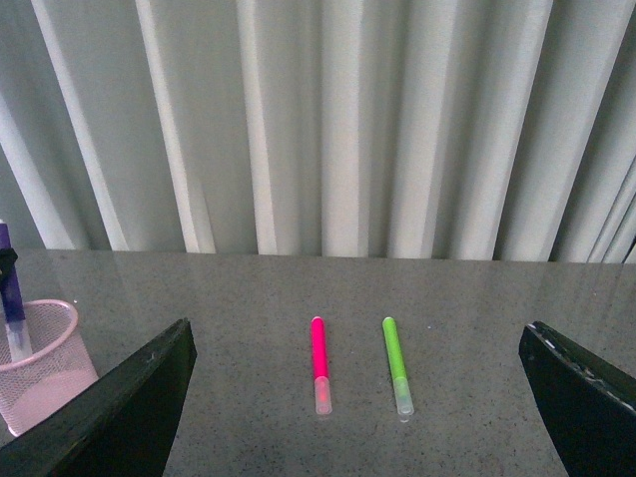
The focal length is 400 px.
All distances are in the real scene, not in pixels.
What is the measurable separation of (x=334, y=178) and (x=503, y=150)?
0.237m

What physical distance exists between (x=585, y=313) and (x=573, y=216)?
0.556ft

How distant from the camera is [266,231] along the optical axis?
0.643 meters

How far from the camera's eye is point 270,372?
1.433 feet

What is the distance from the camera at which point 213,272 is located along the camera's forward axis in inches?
24.38

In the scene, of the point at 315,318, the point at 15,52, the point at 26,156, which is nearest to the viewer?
the point at 315,318

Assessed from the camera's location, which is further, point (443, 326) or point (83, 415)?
point (443, 326)

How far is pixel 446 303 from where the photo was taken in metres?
0.546

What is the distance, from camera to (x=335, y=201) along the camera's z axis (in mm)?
614

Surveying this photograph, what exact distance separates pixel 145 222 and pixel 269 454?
0.465 m

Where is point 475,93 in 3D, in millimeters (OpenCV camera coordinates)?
(220, -203, 553)

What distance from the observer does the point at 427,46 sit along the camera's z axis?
49.6 cm

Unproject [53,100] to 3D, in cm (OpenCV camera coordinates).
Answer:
(-39.0, -20.4, 58.3)

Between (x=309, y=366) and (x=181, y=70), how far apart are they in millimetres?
417

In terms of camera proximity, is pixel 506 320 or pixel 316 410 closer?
pixel 316 410

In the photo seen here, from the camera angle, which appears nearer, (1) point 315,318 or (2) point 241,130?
(1) point 315,318

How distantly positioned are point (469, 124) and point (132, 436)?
597 mm

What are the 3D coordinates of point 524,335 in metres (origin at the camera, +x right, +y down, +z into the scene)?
(0.052, 0.024, 0.099)

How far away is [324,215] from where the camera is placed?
2.109ft

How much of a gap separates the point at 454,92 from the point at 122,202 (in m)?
0.525

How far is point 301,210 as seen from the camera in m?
0.660

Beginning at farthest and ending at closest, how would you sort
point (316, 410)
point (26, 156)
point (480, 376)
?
point (26, 156)
point (480, 376)
point (316, 410)

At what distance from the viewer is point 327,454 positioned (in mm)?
352
